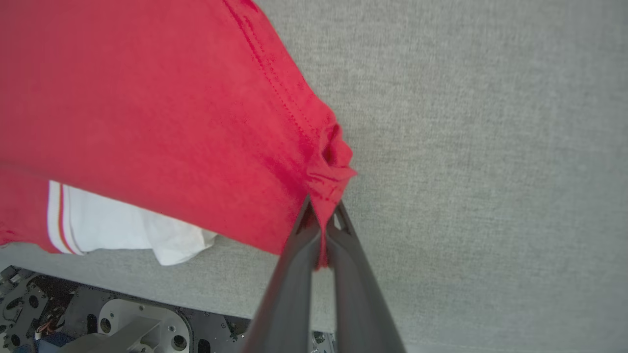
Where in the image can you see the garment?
(328,166)

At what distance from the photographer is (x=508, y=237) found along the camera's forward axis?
125 mm

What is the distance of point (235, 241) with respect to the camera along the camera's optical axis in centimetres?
15.0

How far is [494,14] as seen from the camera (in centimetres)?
12.0

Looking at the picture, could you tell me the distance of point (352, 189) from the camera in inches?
5.18

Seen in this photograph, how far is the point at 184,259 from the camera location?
0.441 feet

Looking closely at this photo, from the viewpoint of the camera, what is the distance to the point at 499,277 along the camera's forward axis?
129 mm

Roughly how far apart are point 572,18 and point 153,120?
0.23 m

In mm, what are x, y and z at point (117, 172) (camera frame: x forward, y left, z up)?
(134, 111, 2)

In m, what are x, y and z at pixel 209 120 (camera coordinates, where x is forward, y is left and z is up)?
(0.131, 0.056, 0.030)

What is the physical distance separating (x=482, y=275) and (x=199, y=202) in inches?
6.34

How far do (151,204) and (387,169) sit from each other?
13.2 centimetres

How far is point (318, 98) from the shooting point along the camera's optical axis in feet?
0.41

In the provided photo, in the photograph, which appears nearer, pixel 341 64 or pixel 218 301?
pixel 341 64

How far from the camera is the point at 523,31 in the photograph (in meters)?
0.12

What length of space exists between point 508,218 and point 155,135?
0.20 m
